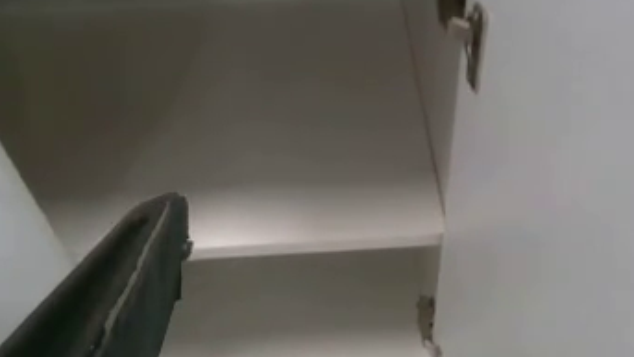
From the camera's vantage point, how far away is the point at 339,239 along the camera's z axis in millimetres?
582

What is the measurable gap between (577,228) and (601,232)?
0.077 feet

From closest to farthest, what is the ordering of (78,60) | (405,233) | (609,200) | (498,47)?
1. (609,200)
2. (498,47)
3. (405,233)
4. (78,60)

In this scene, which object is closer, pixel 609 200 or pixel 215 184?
pixel 609 200

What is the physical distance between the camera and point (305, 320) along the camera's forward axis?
825 mm

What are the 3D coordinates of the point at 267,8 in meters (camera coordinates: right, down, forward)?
(-0.065, -0.232, 0.862)

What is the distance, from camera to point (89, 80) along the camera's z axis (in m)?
0.78

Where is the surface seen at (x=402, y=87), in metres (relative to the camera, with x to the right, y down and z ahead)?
(0.105, -0.109, 0.739)

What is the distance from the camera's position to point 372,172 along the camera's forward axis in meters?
0.64

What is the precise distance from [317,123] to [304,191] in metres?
0.11

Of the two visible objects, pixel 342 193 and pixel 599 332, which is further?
pixel 342 193

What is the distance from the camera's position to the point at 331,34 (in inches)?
32.42

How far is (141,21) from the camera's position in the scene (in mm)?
853

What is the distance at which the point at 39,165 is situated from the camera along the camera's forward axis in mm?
680

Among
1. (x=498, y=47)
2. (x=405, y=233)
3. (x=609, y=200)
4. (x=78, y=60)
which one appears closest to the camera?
(x=609, y=200)

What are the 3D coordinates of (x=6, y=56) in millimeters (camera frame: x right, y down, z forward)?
(-393, -153, 826)

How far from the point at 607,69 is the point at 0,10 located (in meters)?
0.85

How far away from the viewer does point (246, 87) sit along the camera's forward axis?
0.76 m

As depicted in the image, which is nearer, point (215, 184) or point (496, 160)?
point (496, 160)

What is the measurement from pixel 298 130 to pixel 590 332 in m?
0.45

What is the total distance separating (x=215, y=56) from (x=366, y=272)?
1.176 feet

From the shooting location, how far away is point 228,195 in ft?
2.08

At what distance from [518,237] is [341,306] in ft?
1.57
